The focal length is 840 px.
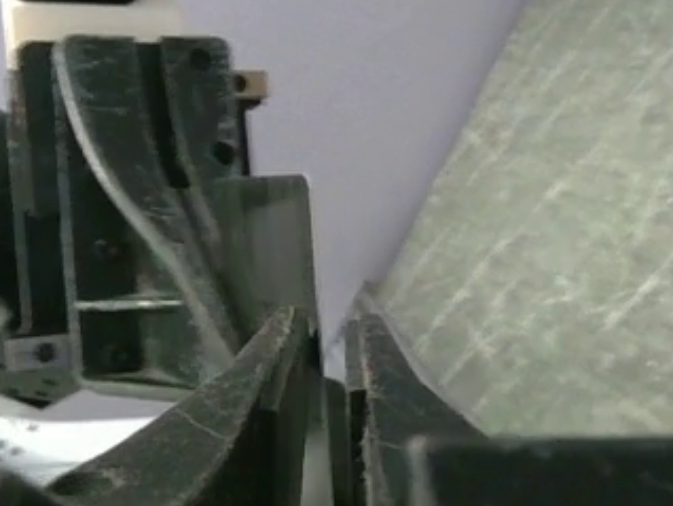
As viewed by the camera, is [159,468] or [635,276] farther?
[635,276]

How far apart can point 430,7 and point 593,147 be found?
0.246 metres

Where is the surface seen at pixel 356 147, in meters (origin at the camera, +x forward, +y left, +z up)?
(0.771, -0.019, 0.098)

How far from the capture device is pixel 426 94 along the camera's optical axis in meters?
0.768

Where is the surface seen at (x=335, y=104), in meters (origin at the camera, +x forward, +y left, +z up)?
(0.753, 0.001, 0.134)

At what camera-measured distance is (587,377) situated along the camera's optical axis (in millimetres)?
494

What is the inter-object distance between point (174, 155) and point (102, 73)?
31 millimetres

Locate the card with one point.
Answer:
[278,244]

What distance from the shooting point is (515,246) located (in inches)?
24.25

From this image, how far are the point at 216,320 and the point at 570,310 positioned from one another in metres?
0.379

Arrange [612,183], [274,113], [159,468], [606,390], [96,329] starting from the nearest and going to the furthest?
[159,468] < [96,329] < [606,390] < [612,183] < [274,113]

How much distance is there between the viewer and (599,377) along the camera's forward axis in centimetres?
48.4

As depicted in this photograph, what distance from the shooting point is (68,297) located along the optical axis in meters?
0.228

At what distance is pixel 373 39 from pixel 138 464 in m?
0.694

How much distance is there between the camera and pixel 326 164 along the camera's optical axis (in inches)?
30.29

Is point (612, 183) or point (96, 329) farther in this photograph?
point (612, 183)

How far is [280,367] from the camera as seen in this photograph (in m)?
0.124

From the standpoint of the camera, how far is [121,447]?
0.293 ft
